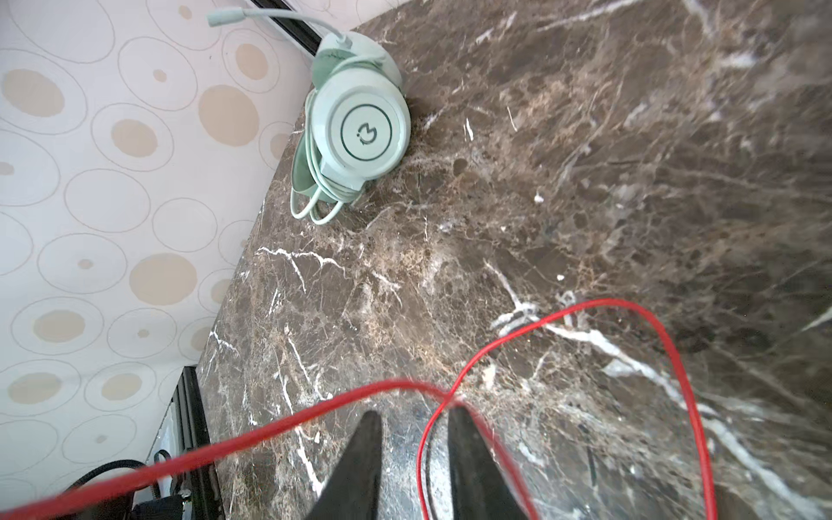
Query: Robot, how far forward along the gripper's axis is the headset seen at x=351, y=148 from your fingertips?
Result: 9.7 inches
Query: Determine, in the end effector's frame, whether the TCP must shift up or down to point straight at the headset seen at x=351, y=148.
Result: up
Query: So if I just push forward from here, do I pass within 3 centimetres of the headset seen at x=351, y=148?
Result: no
